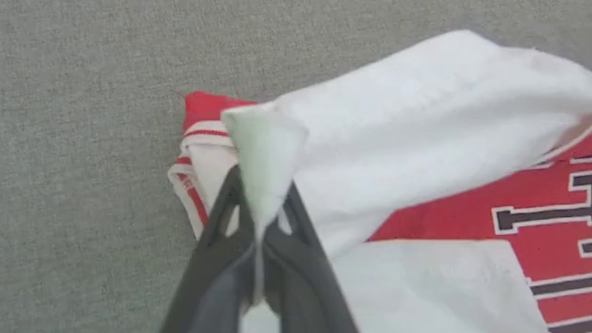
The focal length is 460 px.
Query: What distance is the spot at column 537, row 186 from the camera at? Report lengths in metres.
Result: I'd estimate 0.241 m.
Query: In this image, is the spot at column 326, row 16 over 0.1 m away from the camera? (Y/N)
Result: Y
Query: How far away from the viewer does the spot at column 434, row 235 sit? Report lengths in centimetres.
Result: It's 22.1 cm away.
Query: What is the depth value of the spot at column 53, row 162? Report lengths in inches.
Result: Estimated at 7.9 in.
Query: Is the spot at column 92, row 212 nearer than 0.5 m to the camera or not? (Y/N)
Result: Y
